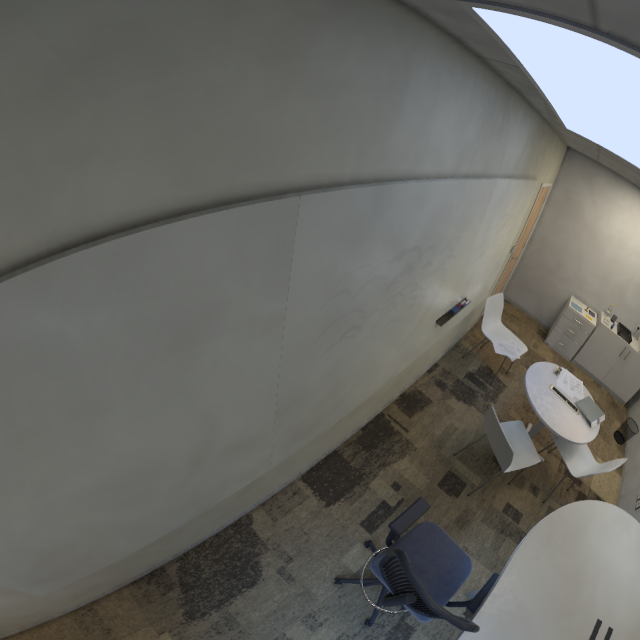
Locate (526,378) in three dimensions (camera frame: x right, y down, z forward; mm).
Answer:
(1733, 491, 2357)

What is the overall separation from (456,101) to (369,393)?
172.3 cm

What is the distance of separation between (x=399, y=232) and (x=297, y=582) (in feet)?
6.95

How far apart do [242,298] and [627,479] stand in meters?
4.34

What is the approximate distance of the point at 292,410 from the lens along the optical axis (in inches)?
54.36

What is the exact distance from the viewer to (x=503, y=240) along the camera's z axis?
2548mm

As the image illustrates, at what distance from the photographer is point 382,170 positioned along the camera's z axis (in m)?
0.92

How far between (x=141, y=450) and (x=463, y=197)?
64.58 inches

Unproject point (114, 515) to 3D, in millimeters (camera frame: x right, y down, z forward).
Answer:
(-742, 706, 878)

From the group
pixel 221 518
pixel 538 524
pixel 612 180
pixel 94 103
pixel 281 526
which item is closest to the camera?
pixel 94 103

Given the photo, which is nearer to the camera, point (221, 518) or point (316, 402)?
point (316, 402)

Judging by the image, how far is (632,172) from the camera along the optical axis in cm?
182.8

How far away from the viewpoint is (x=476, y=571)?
1.75m

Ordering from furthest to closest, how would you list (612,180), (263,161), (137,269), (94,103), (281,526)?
(612,180) > (281,526) > (263,161) > (137,269) > (94,103)

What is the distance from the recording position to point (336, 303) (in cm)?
111.5

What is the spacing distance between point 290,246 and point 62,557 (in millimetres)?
1459

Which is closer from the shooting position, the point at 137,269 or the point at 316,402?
the point at 137,269

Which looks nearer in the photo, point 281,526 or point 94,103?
point 94,103

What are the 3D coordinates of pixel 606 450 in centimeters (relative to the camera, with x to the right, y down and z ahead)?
(343.6, 156.5, 265.9)

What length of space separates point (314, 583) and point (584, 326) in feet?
14.43

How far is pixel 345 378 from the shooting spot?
1603mm

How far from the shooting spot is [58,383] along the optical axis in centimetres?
51.3

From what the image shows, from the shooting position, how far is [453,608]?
153.2cm
